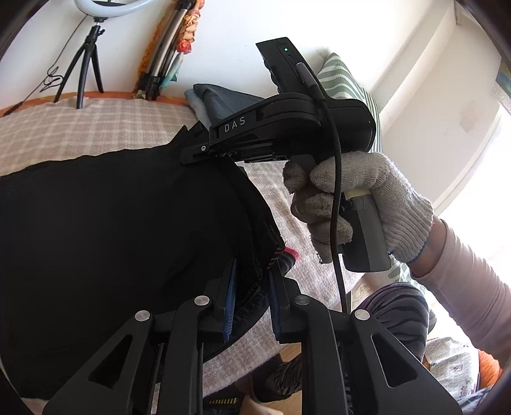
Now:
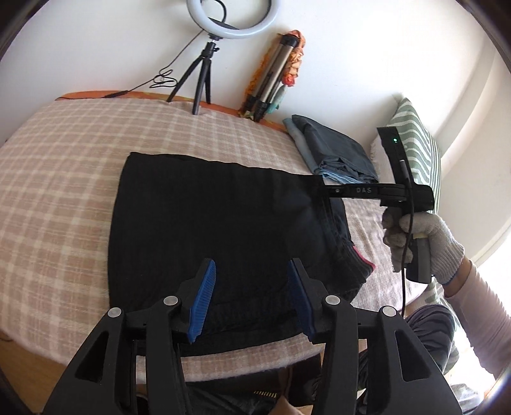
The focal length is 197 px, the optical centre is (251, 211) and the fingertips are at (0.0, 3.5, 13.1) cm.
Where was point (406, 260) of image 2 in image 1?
[339, 240]
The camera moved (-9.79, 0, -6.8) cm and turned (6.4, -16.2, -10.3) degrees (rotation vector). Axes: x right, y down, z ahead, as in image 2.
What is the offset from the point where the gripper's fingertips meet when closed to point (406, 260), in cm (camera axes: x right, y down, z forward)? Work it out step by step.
Same point in image 1: (339, 240)
Lens distortion: too large to triangulate
Depth ~ 20.0 cm
Right of the camera ~ 21.0 cm
Down from the camera ~ 6.7 cm
From the fingertips = (right, down, depth) - fingertips = (21.0, 6.7, 20.0) - (0.0, 3.5, 13.1) = (21.0, 3.2, 6.9) cm
Between the fingers? no
